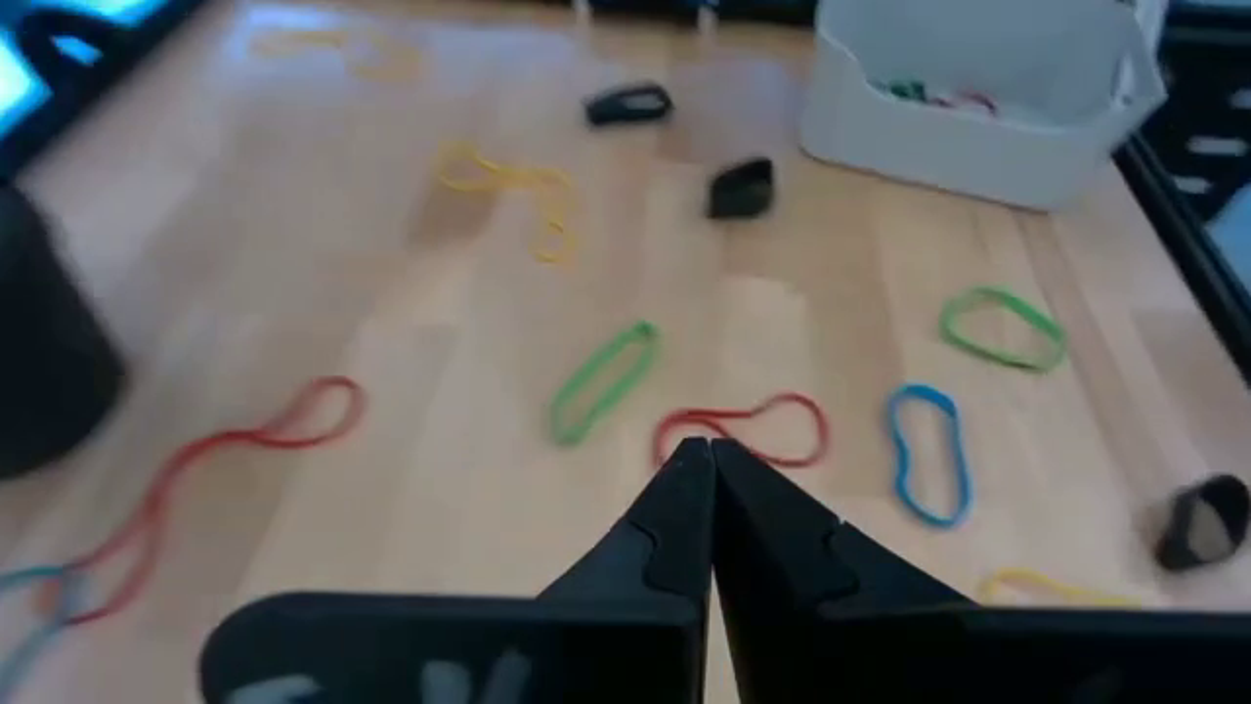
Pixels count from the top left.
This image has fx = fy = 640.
**Question:** Check whether the width of the small black block at pixel x=739, y=188 is under 9 centimetres. Write 1 for yes and 0 for no.
**Answer:** 1

**Question:** Figure out whether the white bin at pixel x=1048, y=55 or the dark plant pot at pixel x=63, y=372 is nearer the camera.
**Answer:** The dark plant pot

**Question:** Along the viewing direction, how far away is the small black block at pixel x=739, y=188?
**Answer:** 37.9 centimetres

